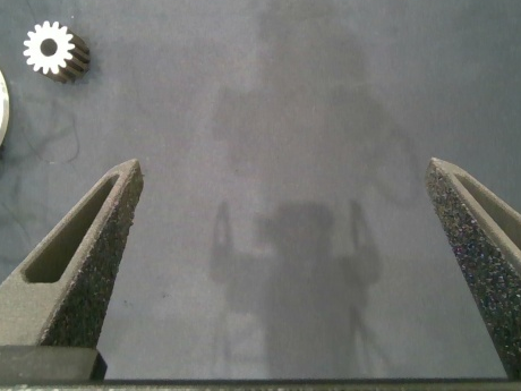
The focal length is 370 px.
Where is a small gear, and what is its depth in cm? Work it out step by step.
Position in the image: (57, 50)
Edge pixels: (46, 75), (69, 29)
Size in the image = sqrt((69 - 46)^2 + (75 - 29)^2) = 51 px
Physical size ≈ 4.0 cm
Depth = focal length * physical size / size in the image = 370 * 4.0 / 51 = 29.0 cm
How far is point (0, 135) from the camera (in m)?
0.31
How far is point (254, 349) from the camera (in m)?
0.29
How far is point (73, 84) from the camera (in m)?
0.31
